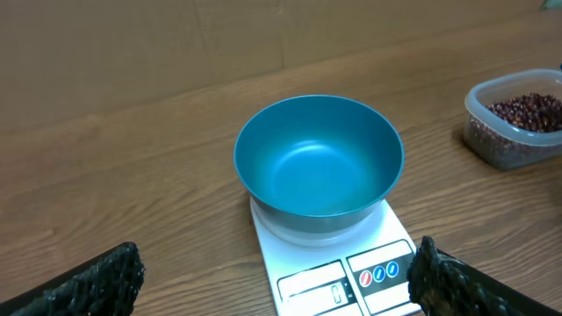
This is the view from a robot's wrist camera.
am I lined up on the bright blue bowl at [319, 148] to within 5 centimeters
Answer: No
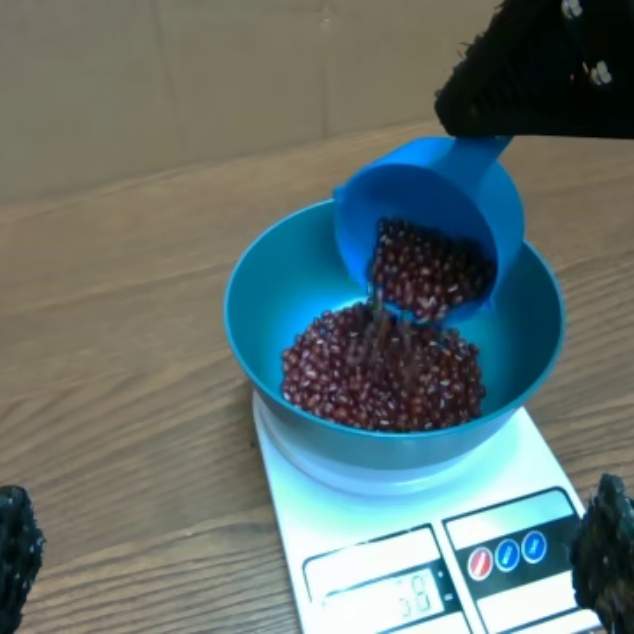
am I lined up on the blue scoop at [441, 185] to within 4 centimeters
Answer: No
